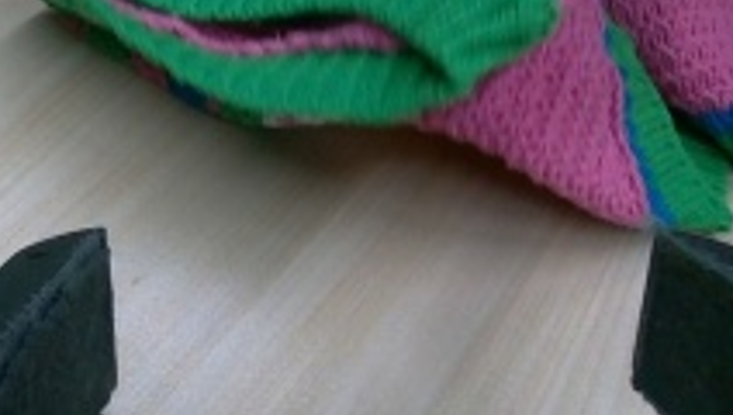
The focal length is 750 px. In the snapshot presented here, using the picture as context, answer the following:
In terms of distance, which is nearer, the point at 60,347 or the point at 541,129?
the point at 60,347

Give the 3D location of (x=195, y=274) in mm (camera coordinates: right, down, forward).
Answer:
(-37, 15, 160)

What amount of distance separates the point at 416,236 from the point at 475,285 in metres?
0.017

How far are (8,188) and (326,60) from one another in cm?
7.9

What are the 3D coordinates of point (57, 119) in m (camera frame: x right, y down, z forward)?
(-0.075, -0.021, 0.178)

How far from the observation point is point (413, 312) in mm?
162

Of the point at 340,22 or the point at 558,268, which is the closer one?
the point at 340,22

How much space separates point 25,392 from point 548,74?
127 mm

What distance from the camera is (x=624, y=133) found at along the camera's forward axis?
0.174 meters

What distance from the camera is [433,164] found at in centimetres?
18.6

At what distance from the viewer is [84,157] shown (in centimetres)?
17.3

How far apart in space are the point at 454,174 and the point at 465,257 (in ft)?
0.076

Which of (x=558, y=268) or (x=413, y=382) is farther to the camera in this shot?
(x=558, y=268)

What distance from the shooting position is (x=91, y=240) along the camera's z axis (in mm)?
90

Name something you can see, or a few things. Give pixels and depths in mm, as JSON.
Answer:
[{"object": "cloth", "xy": [444, 5], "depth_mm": 142}]

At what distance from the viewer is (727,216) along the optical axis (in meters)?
0.183

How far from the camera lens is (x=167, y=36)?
0.156 metres

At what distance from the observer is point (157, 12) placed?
0.160 m
